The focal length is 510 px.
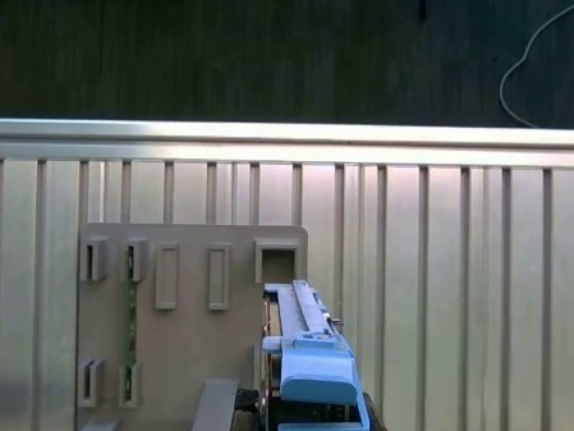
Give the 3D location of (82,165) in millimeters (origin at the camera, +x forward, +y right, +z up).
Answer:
(462, -190, 46)

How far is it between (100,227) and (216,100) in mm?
881

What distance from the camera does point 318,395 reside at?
4.52 inches

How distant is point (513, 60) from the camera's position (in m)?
1.33

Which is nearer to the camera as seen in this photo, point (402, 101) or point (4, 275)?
point (4, 275)

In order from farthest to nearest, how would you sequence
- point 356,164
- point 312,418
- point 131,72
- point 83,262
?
point 131,72, point 356,164, point 83,262, point 312,418

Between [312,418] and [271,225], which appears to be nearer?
[312,418]

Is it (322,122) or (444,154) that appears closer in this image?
(444,154)

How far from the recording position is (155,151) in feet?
1.52

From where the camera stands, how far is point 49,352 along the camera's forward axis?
1.514ft

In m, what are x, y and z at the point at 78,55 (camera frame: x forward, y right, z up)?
(1.263, -0.534, 0.410)

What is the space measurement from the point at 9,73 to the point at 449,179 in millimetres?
1207

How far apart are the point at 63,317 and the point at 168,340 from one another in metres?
0.10

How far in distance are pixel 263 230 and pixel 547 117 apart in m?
1.16

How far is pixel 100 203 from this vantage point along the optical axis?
46.2 centimetres

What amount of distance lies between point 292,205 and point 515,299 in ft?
0.76

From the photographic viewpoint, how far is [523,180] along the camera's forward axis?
1.588 ft

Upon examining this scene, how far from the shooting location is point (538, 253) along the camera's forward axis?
0.49 m

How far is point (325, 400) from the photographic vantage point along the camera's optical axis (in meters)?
0.12

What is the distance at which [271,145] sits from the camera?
0.47 m

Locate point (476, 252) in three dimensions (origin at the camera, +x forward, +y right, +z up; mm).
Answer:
(483, 178, -35)

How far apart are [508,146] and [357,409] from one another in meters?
0.43

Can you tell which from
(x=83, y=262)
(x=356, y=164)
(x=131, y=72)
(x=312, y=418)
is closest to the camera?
(x=312, y=418)
